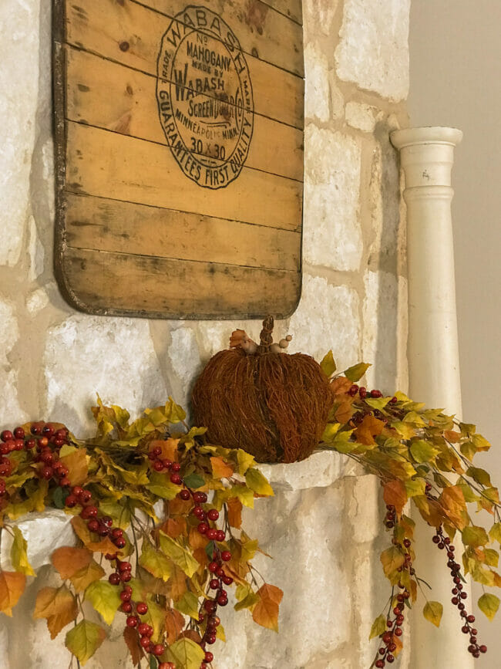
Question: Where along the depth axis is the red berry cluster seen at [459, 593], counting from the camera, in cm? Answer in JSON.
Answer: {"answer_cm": 198.2}

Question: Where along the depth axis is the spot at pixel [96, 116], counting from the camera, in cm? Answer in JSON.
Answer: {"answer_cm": 163.8}

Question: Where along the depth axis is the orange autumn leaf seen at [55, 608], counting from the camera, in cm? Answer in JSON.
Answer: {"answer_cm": 145.9}

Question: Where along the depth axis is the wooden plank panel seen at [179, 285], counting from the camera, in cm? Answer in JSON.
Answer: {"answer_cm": 176.8}

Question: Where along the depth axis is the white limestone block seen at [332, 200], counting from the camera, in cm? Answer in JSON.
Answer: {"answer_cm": 213.1}

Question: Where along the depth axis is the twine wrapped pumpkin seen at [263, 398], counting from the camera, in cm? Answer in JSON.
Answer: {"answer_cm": 166.4}

